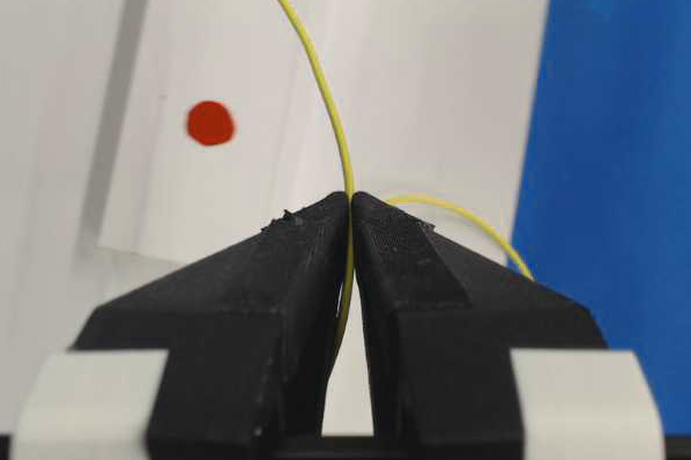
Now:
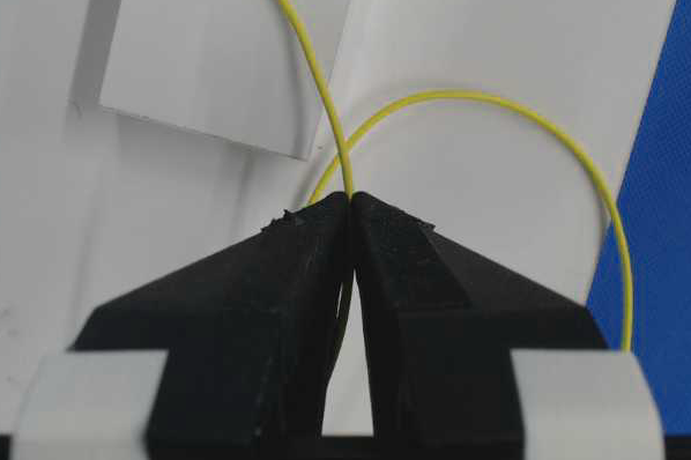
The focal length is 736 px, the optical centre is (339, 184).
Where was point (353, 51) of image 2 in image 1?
[289, 194]
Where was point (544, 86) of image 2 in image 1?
[438, 210]
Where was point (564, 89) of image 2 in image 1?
[453, 212]
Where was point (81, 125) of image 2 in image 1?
[84, 263]
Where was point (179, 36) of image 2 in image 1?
[157, 192]
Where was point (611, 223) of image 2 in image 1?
hidden
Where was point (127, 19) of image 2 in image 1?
[118, 182]
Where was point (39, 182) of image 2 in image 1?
[52, 310]
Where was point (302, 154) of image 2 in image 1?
hidden
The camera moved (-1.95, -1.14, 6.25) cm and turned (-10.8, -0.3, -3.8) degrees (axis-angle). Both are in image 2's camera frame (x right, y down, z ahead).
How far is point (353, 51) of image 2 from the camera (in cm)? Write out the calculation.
Same point in image 1: (289, 194)
Lens distortion: small
Corrected for the turn = (289, 194) rotated by (10.8, 0.3, 3.8) degrees = (296, 51)
Shift in x = 296 - 353 = -57 px
Pixels from centre = 296 - 339 = -43 px
Depth = (focal length * move right - pixels from centre * move ahead) / shift = (736 * (-1.95) - (-43) * 6.25) / (-57) = (-1435.2 - (-268.75)) / (-57) = -1166.45 / (-57) = 20.5 cm
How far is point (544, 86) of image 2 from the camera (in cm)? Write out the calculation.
Same point in image 1: (438, 210)
Lens distortion: small
Corrected for the turn = (438, 210) rotated by (10.8, 0.3, 3.8) degrees = (446, 77)
Shift in x = 446 - 544 = -98 px
Pixels from centre = 446 - 339 = 107 px
Depth = (focal length * move right - pixels from centre * move ahead) / shift = (736 * (-1.95) - 107 * 6.25) / (-98) = (-1435.2 - 668.75) / (-98) = -2103.95 / (-98) = 21.5 cm
